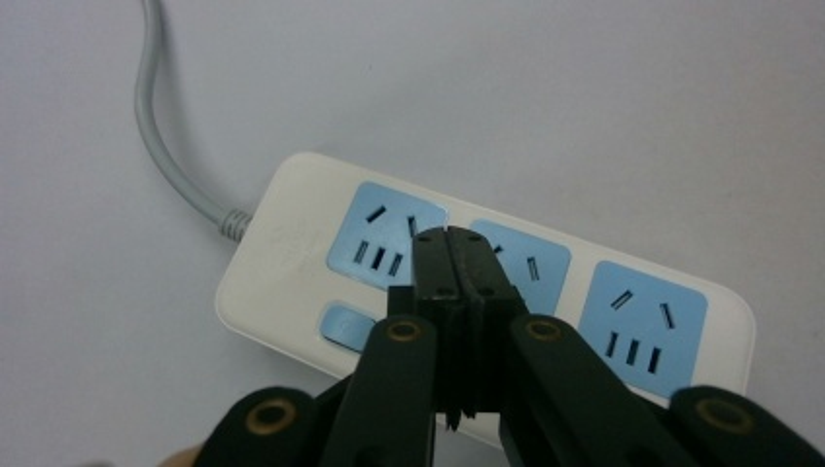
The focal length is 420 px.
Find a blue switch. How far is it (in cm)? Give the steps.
Location: (347, 323)
Endpoints: (338, 342), (352, 310)
Span in pixels = sqrt((352 - 338)**2 + (342 - 310)**2) = 35 px
True span ~ 1.1 cm
Depth = focal length * true span / span in pixels = 420 * 1.1 / 35 = 13.2 cm
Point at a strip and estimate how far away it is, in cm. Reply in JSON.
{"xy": [294, 255], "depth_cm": 14.8}
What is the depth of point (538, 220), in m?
0.173
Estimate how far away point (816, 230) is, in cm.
16.1
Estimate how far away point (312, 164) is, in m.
0.158
